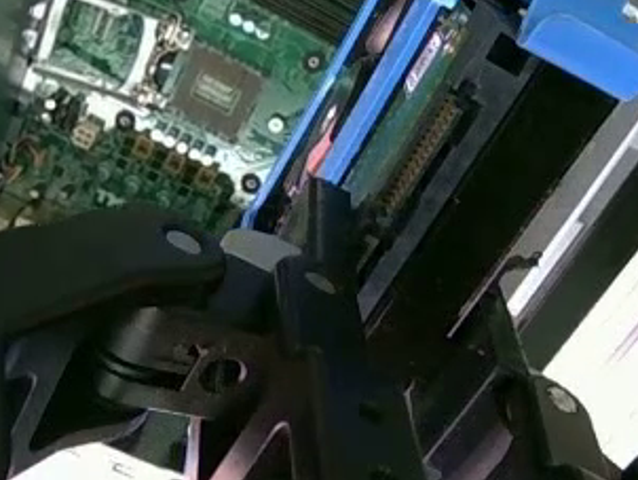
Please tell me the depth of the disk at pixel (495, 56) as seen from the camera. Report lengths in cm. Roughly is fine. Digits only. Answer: 13
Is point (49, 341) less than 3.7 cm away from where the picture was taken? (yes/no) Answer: No.
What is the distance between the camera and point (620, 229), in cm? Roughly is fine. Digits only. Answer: 30
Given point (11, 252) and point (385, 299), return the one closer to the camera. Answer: point (11, 252)
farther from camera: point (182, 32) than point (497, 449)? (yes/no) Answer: Yes.
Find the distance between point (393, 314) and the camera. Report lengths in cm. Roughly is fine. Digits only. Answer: 14
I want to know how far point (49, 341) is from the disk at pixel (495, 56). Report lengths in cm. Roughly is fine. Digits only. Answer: 8
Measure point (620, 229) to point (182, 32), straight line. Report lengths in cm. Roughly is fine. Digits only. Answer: 24
